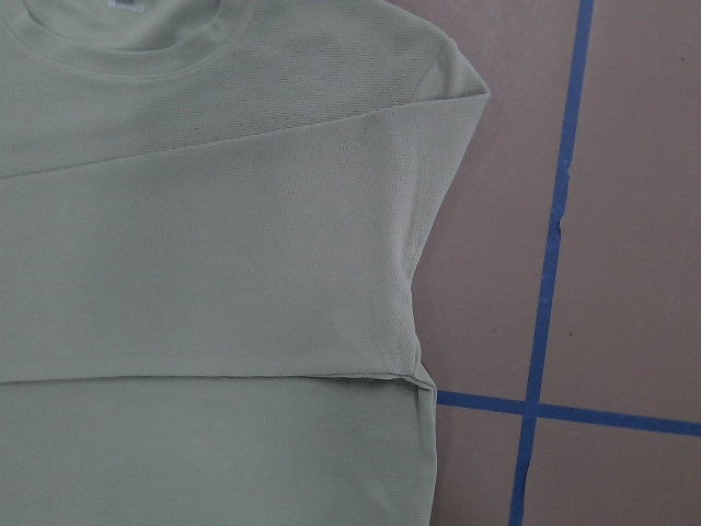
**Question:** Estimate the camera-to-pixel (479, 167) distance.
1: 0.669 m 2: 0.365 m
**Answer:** 2

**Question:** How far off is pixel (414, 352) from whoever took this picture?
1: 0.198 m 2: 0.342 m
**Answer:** 2

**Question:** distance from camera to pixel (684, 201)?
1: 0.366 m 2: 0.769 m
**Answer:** 1

